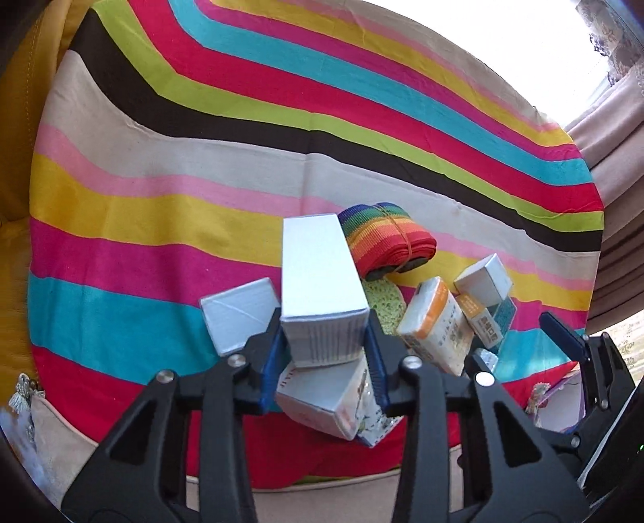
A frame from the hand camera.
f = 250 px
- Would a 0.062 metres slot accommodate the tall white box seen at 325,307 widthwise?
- yes
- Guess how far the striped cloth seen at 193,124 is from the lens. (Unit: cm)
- 21.4 centimetres
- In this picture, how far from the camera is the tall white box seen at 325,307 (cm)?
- 9.7 centimetres
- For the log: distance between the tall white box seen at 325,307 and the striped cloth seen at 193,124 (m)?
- 0.245 metres
